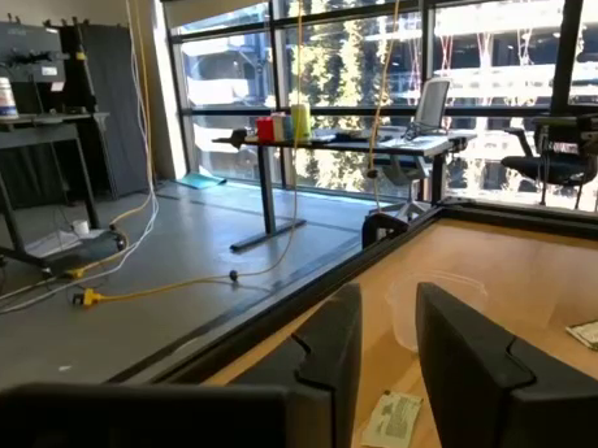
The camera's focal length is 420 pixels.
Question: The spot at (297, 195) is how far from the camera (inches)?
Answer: 164.5 inches

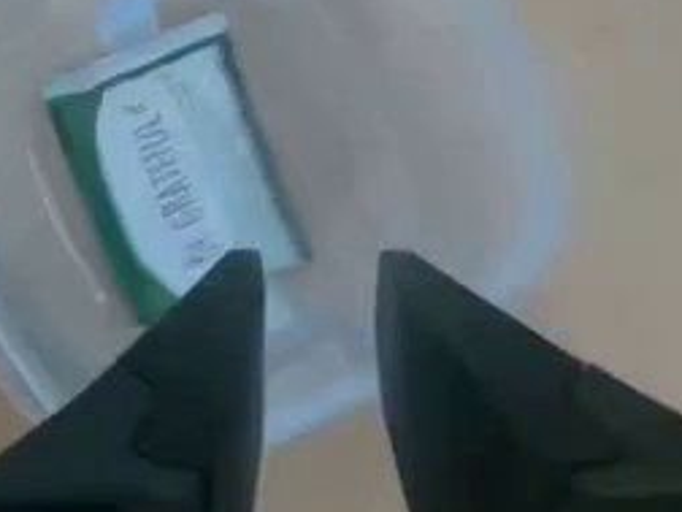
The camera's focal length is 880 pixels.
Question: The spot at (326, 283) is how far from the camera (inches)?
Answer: 6.9 inches

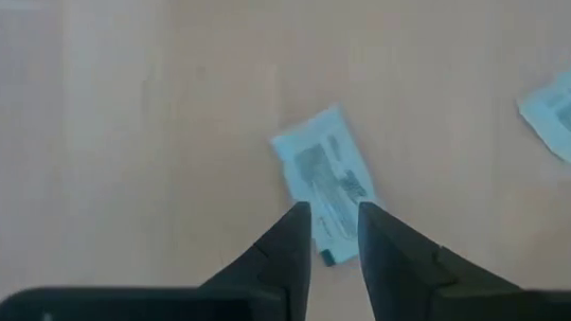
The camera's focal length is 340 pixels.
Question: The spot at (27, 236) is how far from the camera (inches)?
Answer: 5.8 inches

